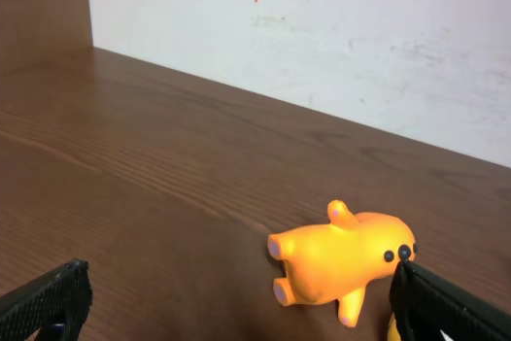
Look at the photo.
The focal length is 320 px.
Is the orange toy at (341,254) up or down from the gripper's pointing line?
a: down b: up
a
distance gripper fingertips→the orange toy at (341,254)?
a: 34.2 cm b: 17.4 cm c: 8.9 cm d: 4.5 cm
b
